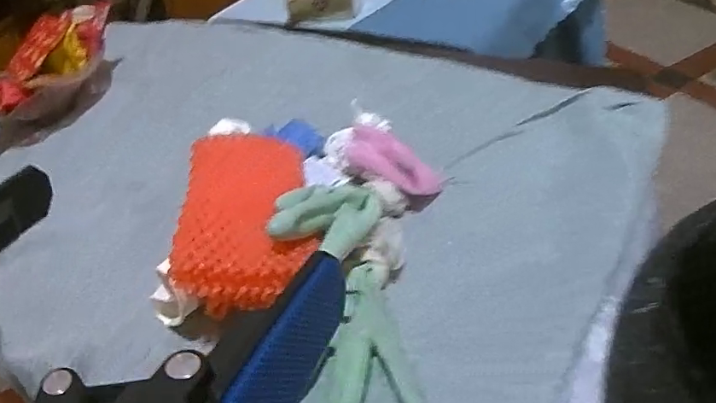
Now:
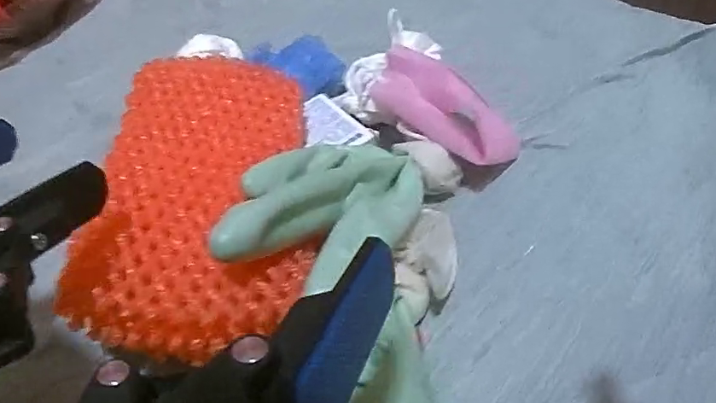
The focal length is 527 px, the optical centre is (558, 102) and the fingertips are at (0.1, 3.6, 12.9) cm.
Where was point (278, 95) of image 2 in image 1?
[286, 156]
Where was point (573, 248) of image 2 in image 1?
[476, 242]
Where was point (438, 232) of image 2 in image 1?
[391, 229]
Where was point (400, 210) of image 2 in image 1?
[368, 219]
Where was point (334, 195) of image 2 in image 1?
[330, 208]
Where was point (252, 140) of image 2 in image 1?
[274, 183]
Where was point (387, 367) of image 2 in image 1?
[364, 307]
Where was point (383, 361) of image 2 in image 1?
[362, 304]
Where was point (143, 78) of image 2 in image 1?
[198, 146]
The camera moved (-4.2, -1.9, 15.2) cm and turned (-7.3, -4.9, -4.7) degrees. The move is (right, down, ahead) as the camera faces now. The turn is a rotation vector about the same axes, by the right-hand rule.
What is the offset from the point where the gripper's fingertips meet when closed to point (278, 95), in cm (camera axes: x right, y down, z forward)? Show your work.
Match in image 1: (286, 156)
Lens distortion: too large to triangulate
Depth by eye ≈ 23.0 cm
Right of the camera ≈ -13.6 cm
Down from the camera ≈ -0.4 cm
Offset = (right, down, depth) − fingertips = (-13.6, -0.4, 23.0) − (0.1, 3.6, 12.9) = (-13.7, -4.0, 10.1) cm
Between the fingers? no
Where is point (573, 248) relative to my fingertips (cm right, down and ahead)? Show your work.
Match in image 1: (476, 242)
Lens distortion: small
Without the rotation = (476, 242) rotated by (7.3, 4.9, 4.7) degrees = (515, 166)
Shift in y = 166 − 248 = -82 px
Pixels from centre = 166 − 102 = 64 px
Depth = (focal length × move down − pixels from centre × move ahead) ÷ shift = (527 × (-1.9) − 64 × 15.2) ÷ (-82) = (-1001.3 − 972.8) ÷ (-82) = -1974.1 ÷ (-82) = 24.1 cm
Right of the camera ≈ 0.7 cm
Down from the camera ≈ 6.8 cm
Offset = (right, down, depth) − fingertips = (0.7, 6.8, 24.1) − (0.1, 3.6, 12.9) = (0.6, 3.2, 11.2) cm
Between the fingers? no
